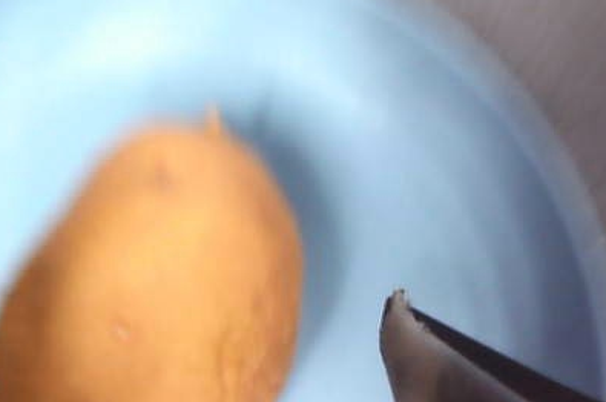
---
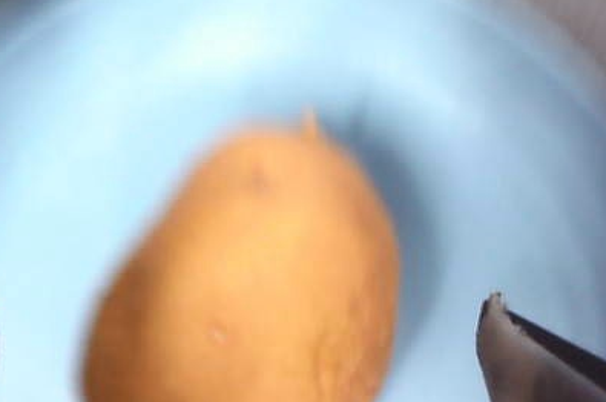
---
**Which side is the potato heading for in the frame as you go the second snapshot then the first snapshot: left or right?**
left

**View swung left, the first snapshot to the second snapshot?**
yes

